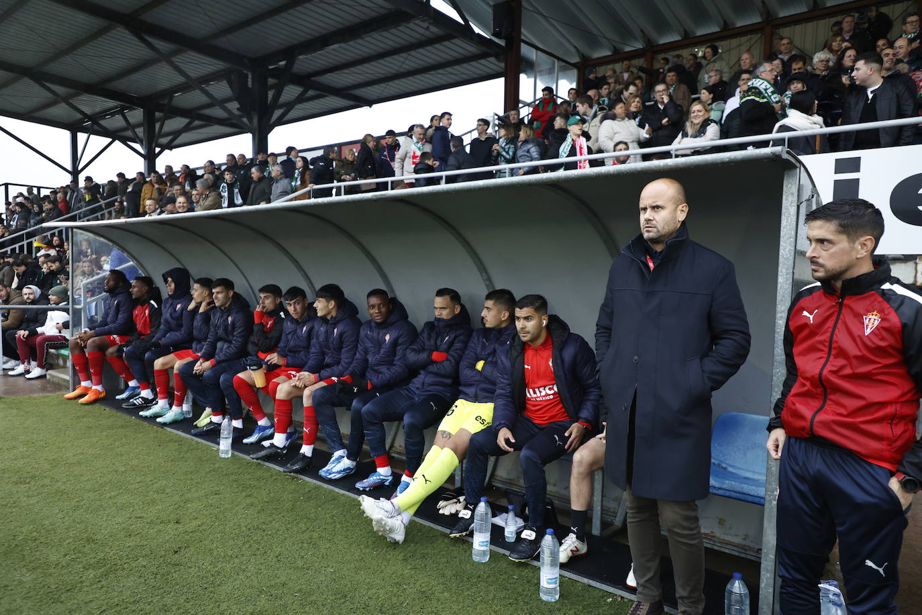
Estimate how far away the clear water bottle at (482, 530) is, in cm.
313.5
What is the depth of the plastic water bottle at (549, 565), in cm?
274.8
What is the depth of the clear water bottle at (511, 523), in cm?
339.3
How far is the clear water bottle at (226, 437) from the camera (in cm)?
490.6
